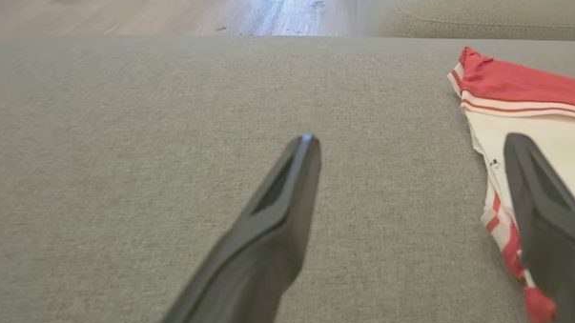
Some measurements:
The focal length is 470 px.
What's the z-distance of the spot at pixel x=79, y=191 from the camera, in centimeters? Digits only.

27.2

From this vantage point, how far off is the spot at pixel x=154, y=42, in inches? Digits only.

17.7

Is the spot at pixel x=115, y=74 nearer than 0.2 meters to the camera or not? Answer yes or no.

No

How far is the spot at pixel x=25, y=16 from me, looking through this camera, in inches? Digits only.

61.4

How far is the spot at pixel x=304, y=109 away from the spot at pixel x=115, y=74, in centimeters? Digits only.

15.5

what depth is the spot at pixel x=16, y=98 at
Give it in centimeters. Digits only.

36.4

